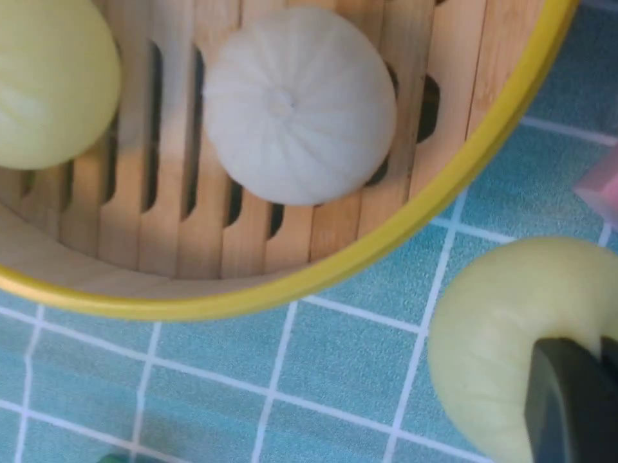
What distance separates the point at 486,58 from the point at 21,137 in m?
0.129

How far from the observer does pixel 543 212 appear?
0.194 meters

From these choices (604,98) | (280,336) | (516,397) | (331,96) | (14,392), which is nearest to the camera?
(516,397)

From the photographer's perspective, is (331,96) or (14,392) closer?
(331,96)

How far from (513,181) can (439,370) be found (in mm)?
96

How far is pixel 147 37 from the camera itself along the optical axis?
0.617ft

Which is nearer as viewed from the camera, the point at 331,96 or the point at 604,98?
the point at 331,96

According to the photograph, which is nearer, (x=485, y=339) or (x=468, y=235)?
(x=485, y=339)

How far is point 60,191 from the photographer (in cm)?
20.0

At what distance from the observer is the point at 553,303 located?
107 millimetres

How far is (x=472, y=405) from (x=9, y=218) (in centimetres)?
16.1

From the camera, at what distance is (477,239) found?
0.201 metres

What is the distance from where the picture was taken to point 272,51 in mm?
145

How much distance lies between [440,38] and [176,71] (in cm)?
8.2

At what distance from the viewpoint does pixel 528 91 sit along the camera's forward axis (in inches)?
5.12

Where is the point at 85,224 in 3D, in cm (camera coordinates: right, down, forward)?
(-7.5, -0.2, 20.1)

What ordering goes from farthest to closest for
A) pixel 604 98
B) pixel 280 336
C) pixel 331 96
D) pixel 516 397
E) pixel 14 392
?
pixel 14 392
pixel 280 336
pixel 604 98
pixel 331 96
pixel 516 397

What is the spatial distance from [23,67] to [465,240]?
14.4 cm

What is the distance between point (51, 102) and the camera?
16.3 cm

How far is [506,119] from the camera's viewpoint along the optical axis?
13.1 cm

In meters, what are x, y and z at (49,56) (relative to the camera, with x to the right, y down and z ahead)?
(-0.069, -0.047, 0.161)

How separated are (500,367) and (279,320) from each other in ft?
0.406

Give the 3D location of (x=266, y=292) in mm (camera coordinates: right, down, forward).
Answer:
(-11, 16, 150)
